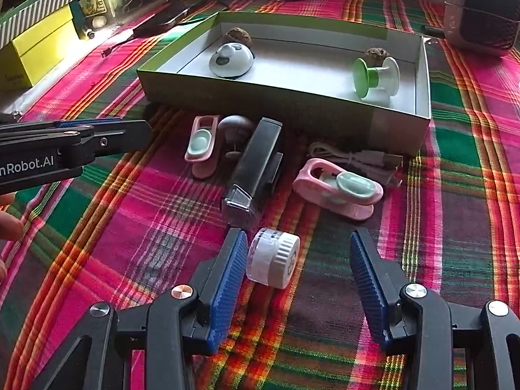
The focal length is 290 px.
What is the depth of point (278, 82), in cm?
25.3
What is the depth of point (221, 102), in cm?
21.1
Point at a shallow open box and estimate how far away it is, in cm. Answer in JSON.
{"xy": [297, 104], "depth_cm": 18.9}
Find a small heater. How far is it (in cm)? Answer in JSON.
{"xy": [483, 6], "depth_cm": 26.2}
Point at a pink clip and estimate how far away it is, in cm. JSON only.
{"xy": [201, 145], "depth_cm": 17.4}
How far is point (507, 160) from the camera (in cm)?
18.7
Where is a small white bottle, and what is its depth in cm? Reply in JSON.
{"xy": [273, 257], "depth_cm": 12.0}
